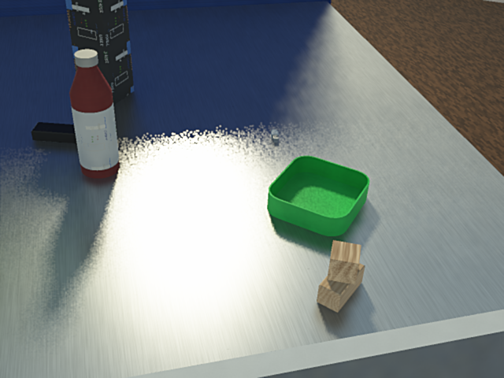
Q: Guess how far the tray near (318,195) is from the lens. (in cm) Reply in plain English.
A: I'd estimate 89.1 cm.
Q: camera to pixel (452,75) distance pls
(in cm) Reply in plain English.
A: 269.6 cm, roughly.
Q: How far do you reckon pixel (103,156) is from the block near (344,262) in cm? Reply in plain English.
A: Looks like 40.1 cm.
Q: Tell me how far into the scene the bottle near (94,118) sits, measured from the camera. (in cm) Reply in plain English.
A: It's about 85.0 cm away.
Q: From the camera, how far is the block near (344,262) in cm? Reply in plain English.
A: 69.3 cm, roughly.
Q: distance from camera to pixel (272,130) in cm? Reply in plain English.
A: 102.5 cm, roughly.
